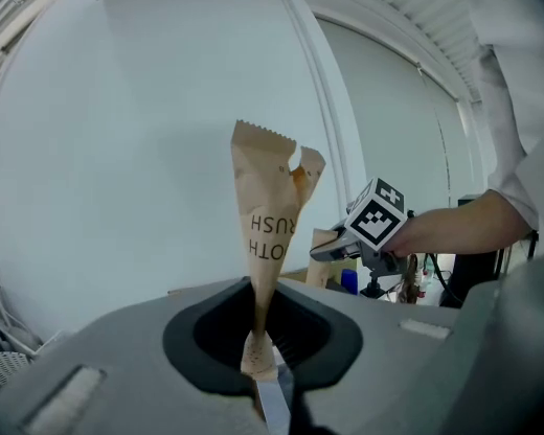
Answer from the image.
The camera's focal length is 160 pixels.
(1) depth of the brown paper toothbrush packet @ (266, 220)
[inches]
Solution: 3.1 in.
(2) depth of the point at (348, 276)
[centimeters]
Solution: 46.3 cm.
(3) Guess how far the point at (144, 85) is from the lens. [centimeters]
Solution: 30.6 cm.
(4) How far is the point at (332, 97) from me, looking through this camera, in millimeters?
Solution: 482 mm.
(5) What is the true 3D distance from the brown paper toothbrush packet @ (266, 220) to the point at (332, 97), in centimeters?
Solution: 64.4 cm.
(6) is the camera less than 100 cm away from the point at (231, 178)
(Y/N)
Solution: Y.
